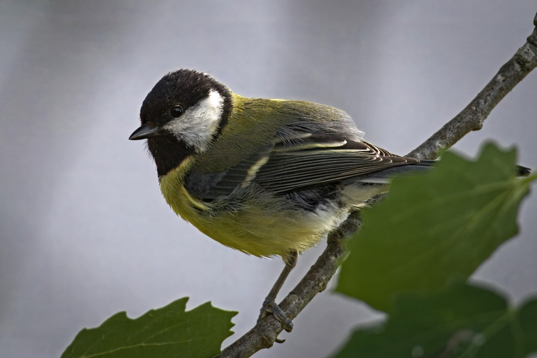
(1) Checking: how far is the bird seen at (x=260, y=167) from my camera right now? Reply in plain English.
Solution: The range from the camera to the bird seen at (x=260, y=167) is 25.4 cm.
